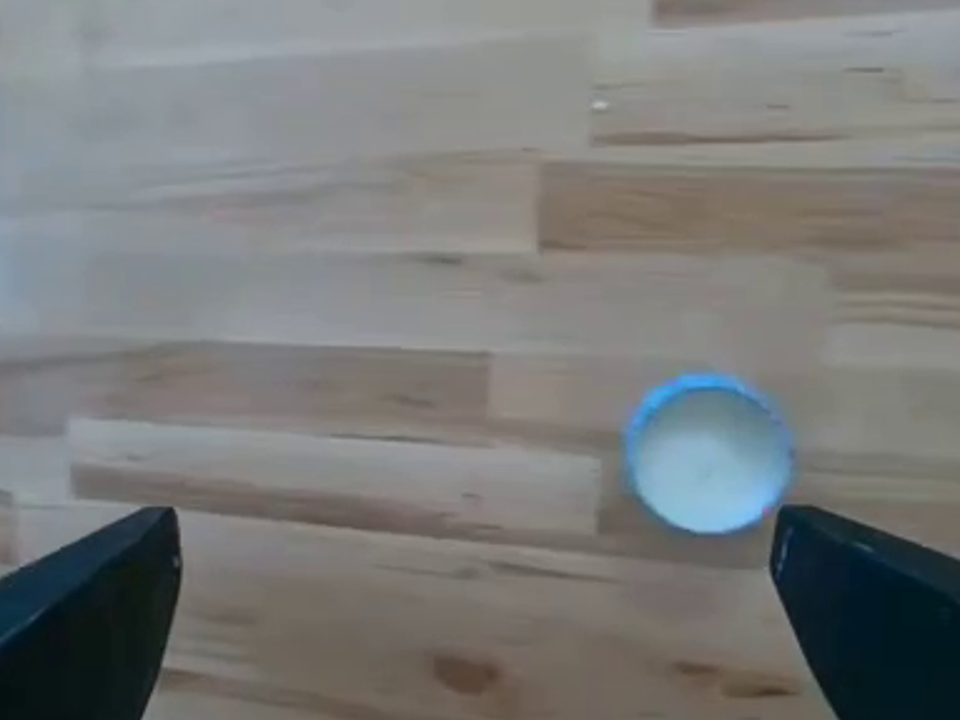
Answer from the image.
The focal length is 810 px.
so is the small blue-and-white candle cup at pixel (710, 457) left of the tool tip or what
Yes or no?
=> No
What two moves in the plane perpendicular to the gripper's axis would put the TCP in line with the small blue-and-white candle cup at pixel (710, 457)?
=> Right by 10.5 cm, down by 7.9 cm
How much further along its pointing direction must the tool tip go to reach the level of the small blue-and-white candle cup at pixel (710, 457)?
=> Around 19.4 cm
